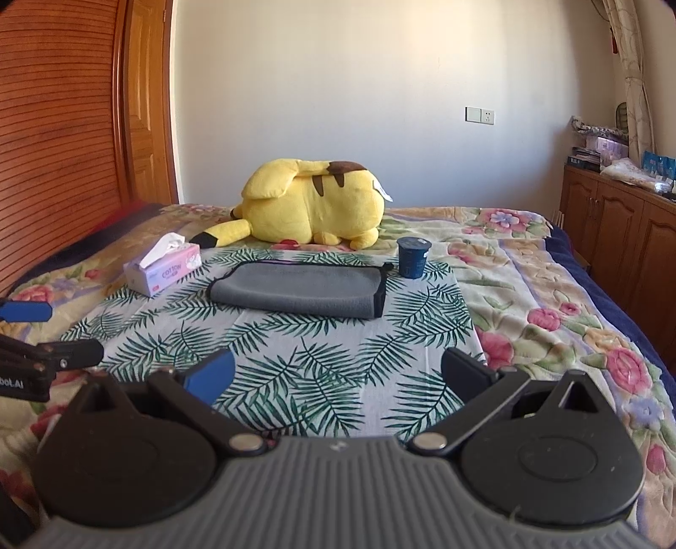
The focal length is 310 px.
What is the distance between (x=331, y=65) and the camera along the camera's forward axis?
4.813 ft

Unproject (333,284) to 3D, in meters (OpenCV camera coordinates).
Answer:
(-0.013, 0.012, 0.555)

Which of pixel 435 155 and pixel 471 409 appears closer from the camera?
pixel 471 409

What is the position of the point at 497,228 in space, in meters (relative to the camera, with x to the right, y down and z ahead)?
(0.499, -0.155, 0.901)

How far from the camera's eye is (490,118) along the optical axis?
4.719ft

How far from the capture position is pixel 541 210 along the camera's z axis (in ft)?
5.225

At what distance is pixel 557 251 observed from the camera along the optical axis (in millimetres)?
782

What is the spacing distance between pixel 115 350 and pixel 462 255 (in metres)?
0.758

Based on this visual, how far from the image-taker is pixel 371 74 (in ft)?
4.791

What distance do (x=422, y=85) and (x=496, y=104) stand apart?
1.419 ft

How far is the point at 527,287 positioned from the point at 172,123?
2.158m

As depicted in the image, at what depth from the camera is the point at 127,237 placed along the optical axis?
30.56 inches

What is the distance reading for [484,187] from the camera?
1.618 metres

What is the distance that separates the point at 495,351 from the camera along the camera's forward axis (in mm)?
419

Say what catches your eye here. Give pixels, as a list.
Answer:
- wooden wardrobe (63,127)

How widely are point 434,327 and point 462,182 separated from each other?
1443mm

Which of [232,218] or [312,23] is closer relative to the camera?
[232,218]

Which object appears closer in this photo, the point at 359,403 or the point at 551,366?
the point at 359,403
